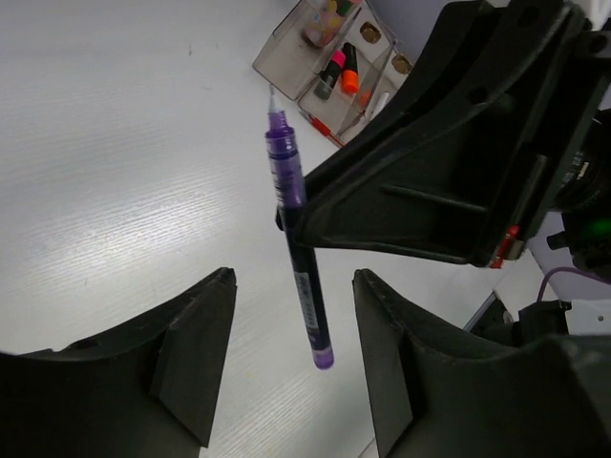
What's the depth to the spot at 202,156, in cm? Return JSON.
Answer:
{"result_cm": 41.6}
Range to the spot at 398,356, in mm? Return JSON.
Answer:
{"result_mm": 81}
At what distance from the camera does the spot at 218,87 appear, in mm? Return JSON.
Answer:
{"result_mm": 462}
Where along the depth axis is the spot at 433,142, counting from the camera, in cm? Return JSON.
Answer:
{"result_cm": 13.3}
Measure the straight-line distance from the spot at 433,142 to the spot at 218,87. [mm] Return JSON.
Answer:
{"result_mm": 394}
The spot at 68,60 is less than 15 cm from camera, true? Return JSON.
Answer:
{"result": false}
